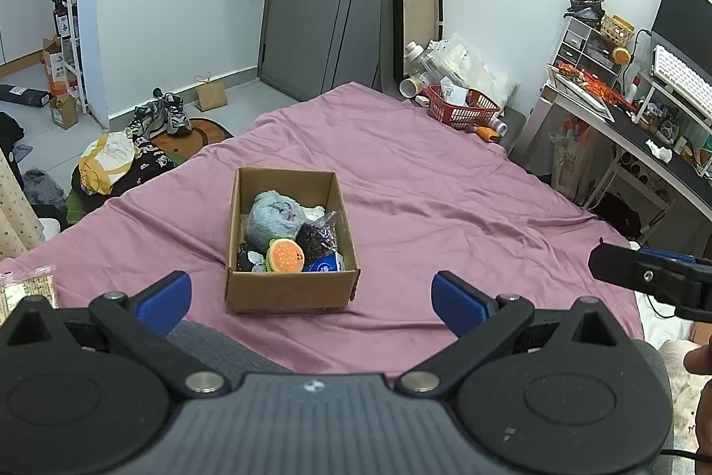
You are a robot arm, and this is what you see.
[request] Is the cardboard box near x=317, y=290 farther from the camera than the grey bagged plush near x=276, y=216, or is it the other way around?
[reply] The grey bagged plush, I'd say.
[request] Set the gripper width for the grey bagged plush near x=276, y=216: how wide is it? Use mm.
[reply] Best guess: 70 mm.
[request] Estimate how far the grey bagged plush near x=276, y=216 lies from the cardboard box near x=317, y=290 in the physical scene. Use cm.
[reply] Roughly 12 cm in a straight line.
